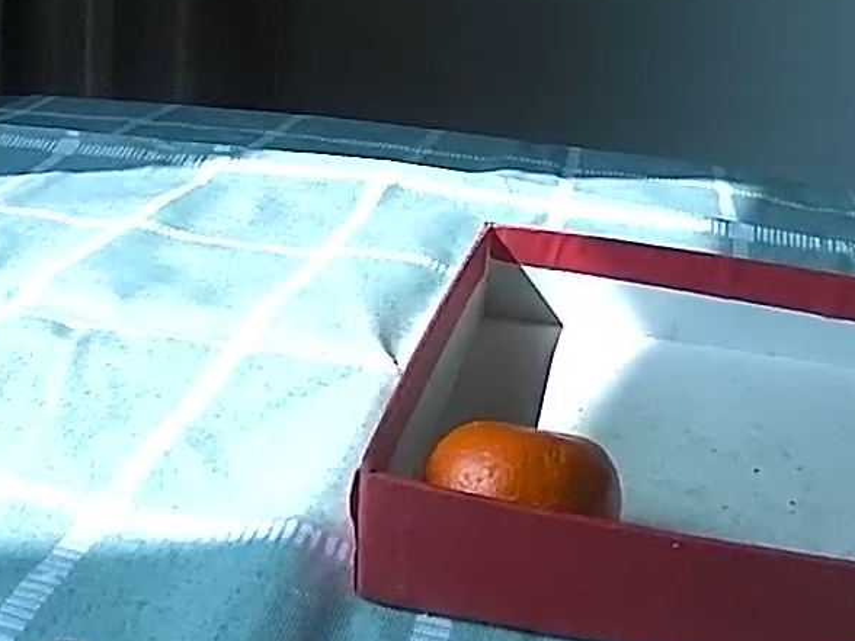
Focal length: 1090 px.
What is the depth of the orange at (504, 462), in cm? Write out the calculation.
Physical size ≈ 4.2 cm
Edges: (434, 449), (618, 483)
Apparent size = √((618 - 434)² + (483 - 449)²) = 187 px
Distance from the camera = focal length · physical size / apparent size = 1090 · 4.2 / 187 = 24.5 cm
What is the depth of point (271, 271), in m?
0.417
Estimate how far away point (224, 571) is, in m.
0.243
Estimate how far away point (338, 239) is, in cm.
45.9
